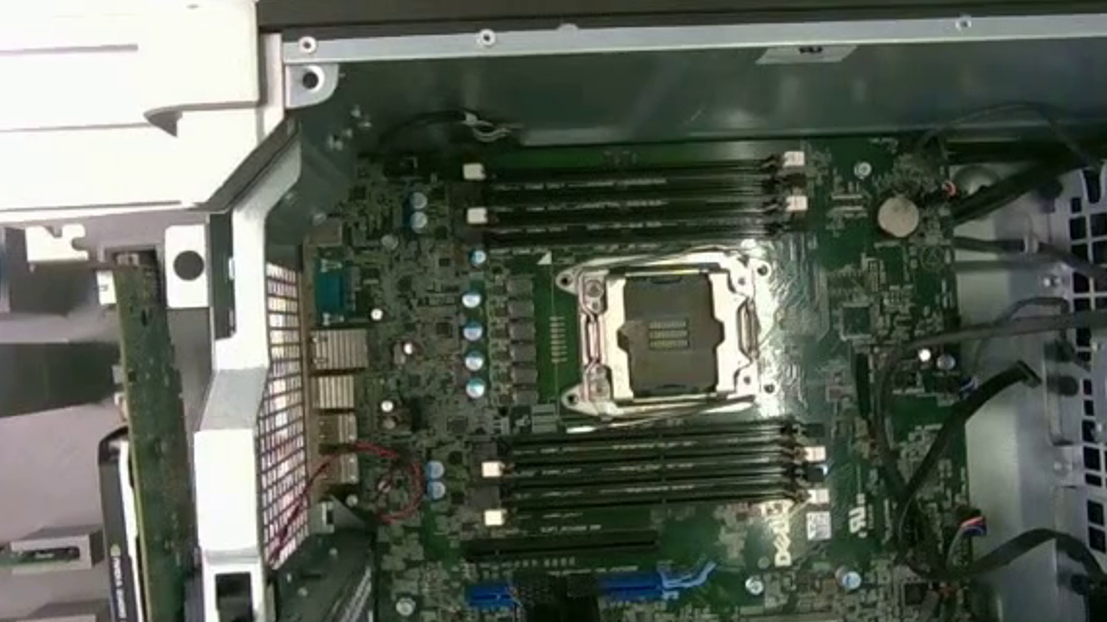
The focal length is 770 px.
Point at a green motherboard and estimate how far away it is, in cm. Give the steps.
Position in the image: (742, 551)
Edges: (321, 441), (869, 429)
Apparent size = sqrt((869 - 321)^2 + (441 - 429)^2) = 548 px
Real size ≈ 25.5 cm
Depth = focal length * real size / apparent size = 770 * 25.5 / 548 = 35.8 cm
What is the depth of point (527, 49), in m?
0.215
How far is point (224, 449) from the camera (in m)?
0.207
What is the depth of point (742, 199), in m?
0.362
